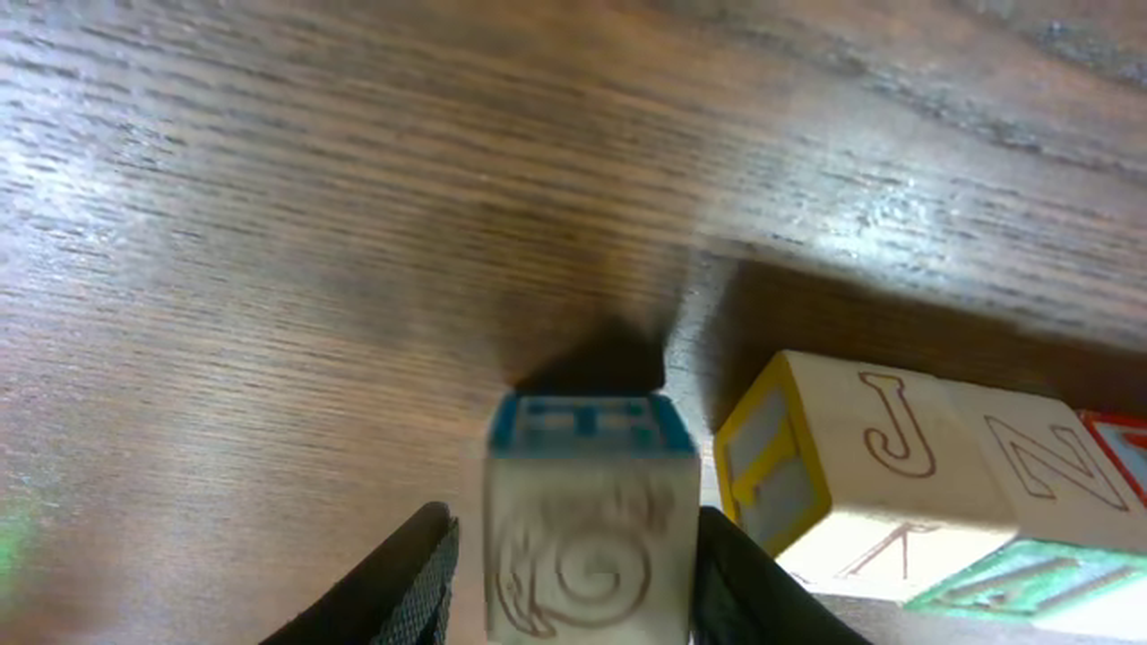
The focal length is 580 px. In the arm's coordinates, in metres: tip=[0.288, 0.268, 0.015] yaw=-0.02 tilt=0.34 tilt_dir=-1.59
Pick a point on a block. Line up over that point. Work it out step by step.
Block: pixel (590, 470)
Where the gripper would land: (568, 418)
Offset right in the picture ≈ 0.004 m
Offset up in the picture ≈ 0.023 m (measured in the arm's xy plane; from this camera angle, the point appears below the landing spot)
Picture right, in the arm's axes = (cos(yaw), sin(yaw)) = (cos(-0.02), sin(-0.02)) = (1.000, -0.020)
Picture up, in the arm's axes = (-sin(yaw), cos(yaw)) = (0.020, 1.000)
Move = offset right * picture right + offset up * picture up = 0.004 * (1.000, -0.020) + 0.023 * (0.020, 1.000) = (0.004, 0.023) m
Goal = tip + move = (0.288, 0.268) + (0.004, 0.023) = (0.292, 0.291) m
Length of the move = sqrt(0.004^2 + 0.023^2) = 0.023 m
Lined up before moving (within 0.02 m)? 0.023 >= 0.02, so no
